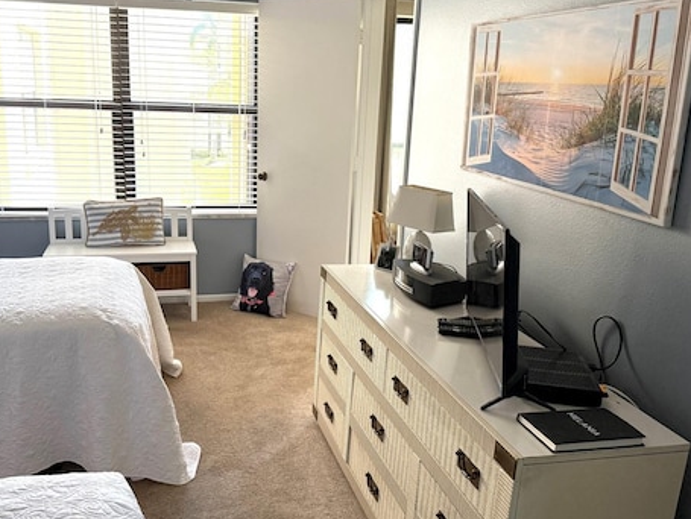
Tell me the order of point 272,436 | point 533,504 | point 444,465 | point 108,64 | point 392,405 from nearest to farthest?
point 533,504
point 444,465
point 392,405
point 272,436
point 108,64

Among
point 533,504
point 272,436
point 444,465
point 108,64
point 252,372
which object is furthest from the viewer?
point 108,64

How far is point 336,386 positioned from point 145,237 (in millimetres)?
2054

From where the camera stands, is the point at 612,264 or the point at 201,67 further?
the point at 201,67

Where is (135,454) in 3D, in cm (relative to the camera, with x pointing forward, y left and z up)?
(248, 80, -75)

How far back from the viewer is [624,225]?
6.18 ft

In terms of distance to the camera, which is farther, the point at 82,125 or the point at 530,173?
the point at 82,125

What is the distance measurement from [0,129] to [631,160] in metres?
3.78

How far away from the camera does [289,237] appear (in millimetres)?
4438

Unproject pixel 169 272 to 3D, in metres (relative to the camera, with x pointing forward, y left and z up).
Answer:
(4.23, 1.14, -0.08)

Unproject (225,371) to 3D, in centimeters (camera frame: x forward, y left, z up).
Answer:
(350, 64, -60)

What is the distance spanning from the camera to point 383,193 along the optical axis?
188 inches

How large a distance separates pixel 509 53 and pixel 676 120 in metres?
0.87

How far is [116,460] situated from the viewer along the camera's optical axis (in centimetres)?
247

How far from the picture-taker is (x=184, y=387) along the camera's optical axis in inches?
130

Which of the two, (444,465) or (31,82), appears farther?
(31,82)

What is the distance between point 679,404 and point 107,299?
6.51 feet

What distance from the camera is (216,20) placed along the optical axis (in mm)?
4323

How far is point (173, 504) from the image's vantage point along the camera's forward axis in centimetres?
240

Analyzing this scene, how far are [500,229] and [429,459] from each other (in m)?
0.69

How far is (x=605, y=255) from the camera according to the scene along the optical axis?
1968 mm

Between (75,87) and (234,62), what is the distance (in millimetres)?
1051

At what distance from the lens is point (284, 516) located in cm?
238
